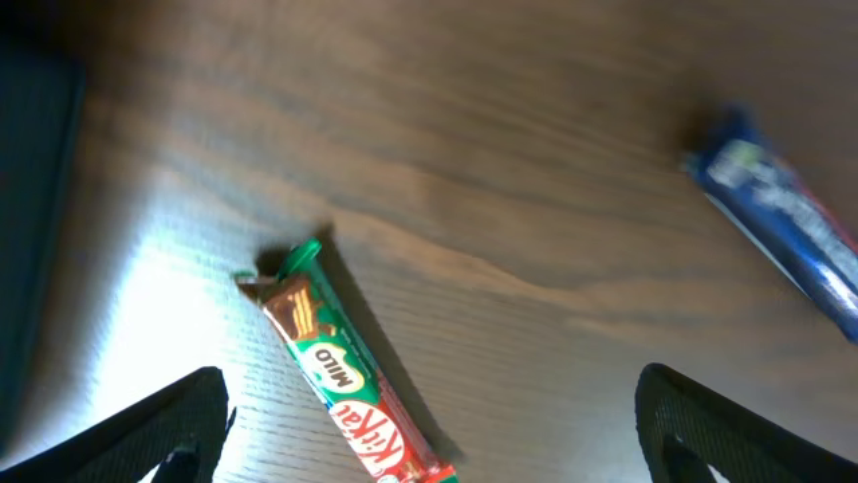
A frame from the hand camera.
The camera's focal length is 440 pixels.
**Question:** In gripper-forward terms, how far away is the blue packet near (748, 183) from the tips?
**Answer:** Looks like 11.4 centimetres.

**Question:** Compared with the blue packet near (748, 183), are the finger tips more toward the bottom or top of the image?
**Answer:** The finger tips are nearer the bottom of the image than the blue packet near (748, 183).

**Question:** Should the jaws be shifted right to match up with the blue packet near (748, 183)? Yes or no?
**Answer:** Yes

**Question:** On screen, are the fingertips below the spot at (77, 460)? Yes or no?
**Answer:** No.

